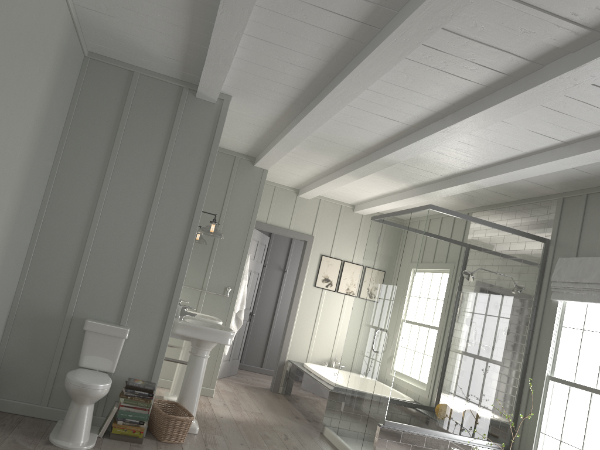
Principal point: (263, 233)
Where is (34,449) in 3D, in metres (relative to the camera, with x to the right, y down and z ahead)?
(-1.44, 1.36, 3.24)

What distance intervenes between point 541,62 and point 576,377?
8.73ft

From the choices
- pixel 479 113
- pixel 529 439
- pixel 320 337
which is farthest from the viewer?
pixel 320 337

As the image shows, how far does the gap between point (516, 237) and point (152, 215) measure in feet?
10.5

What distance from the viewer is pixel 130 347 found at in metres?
3.99

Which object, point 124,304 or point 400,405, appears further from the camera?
point 400,405

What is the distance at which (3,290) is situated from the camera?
3486 millimetres

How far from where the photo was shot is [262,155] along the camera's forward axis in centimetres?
562

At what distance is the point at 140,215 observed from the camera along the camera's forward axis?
4.06 metres

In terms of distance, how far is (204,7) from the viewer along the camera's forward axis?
2.95 metres

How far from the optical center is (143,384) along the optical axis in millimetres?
3820

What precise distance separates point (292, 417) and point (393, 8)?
455 cm

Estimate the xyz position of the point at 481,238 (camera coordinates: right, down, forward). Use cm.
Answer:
(192, 5, 457)

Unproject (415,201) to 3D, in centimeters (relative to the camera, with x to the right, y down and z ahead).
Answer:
(172, -36, 589)

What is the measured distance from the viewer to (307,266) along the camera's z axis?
7.19m

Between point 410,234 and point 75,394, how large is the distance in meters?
3.06

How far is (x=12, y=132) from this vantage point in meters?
2.83

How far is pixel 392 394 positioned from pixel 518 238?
1813 mm

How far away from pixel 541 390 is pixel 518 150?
201 cm

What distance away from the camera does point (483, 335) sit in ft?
14.8

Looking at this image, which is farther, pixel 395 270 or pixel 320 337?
pixel 320 337

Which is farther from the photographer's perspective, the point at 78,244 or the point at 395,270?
the point at 395,270

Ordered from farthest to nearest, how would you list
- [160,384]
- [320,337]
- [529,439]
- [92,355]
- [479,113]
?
[320,337], [160,384], [529,439], [92,355], [479,113]
